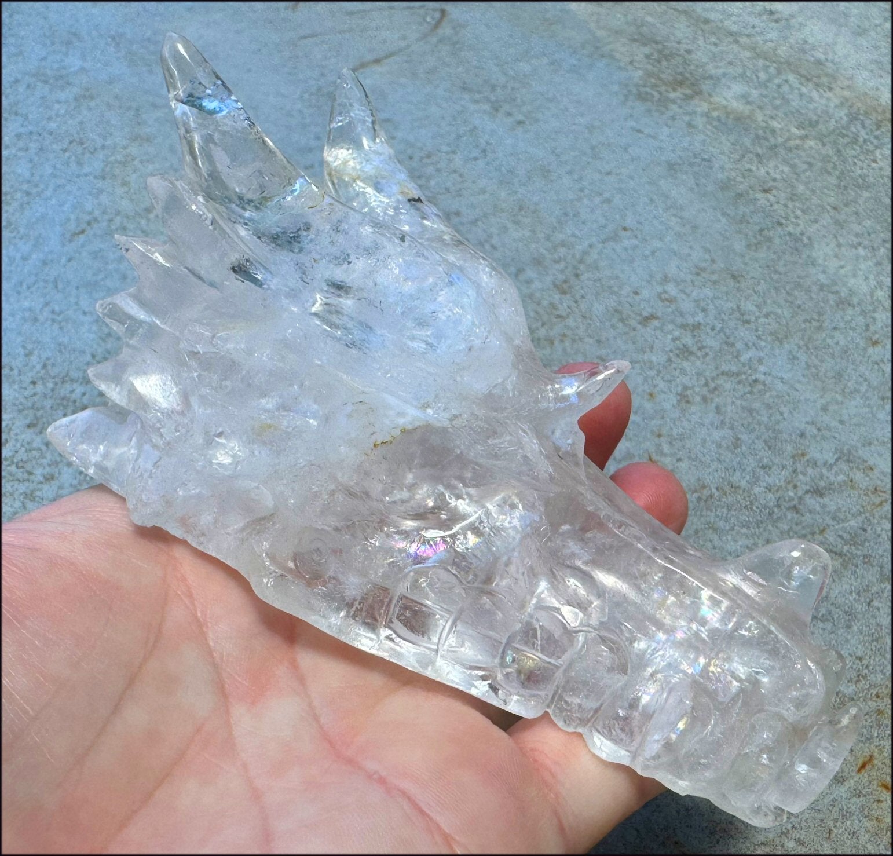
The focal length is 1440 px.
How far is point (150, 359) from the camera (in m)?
0.270
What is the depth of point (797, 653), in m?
0.259
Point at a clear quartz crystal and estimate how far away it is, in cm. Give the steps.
Position in the image: (431, 467)
Endpoints: (149, 191), (818, 792)
Apparent size = √((818 - 149)² + (792 - 191)²) = 899 px
Physical size ≈ 16.5 cm
Distance = focal length · physical size / apparent size = 1440 · 16.5 / 899 = 26.4 cm
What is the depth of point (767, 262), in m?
0.400
